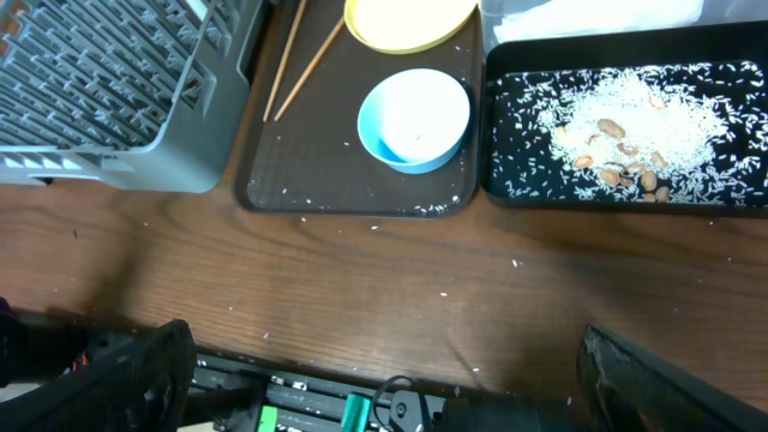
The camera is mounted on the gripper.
Input: To get my fingers lined up with the light blue bowl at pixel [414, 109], which way and how far do I move sideways?
a. left by 4 cm
b. right by 4 cm
Output: b
Input: How far does the TCP still need to travel forward to reach the level of the light blue bowl?
a. 39 cm
b. 73 cm
Output: a
